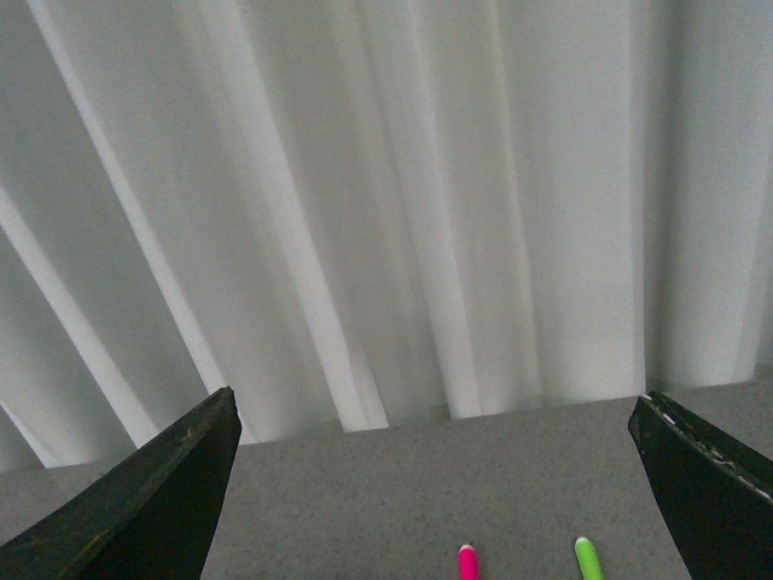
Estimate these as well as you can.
side-to-side offset of the pink pen seen at (468, 558) from fingertips
Around 6.2 cm to the right.
Lateral offset, tool tip to the green marker seen at (583, 549)?
From here, 15.7 cm to the right.
How far in front of the tool tip does the green marker seen at (583, 549) sit along the gripper's axis, ignoring sideways offset?
16.4 cm more.
Compute the depth of the pink pen seen at (468, 558) in camera coordinates.
41.6 cm or so.
